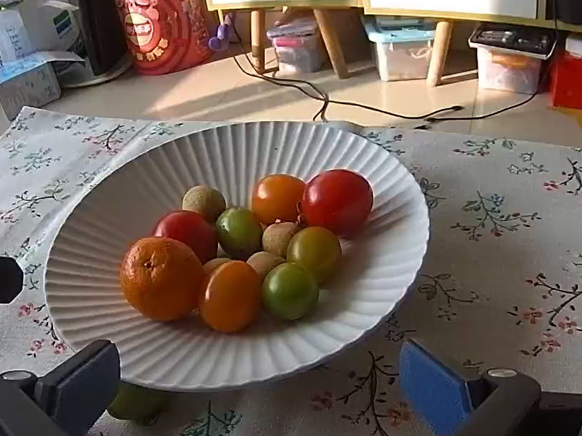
Question: Suppose this picture is shown in a mirrored, selfie-style preview. Does the green fruit at pixel (289, 287) appear on the left or right side of the big mandarin at pixel (158, 274)?
Answer: left

Question: If the wrist camera were aimed at the red tomato at pixel (340, 198), which way should it pan to aim at the big mandarin at pixel (158, 274), left or right?
Answer: left

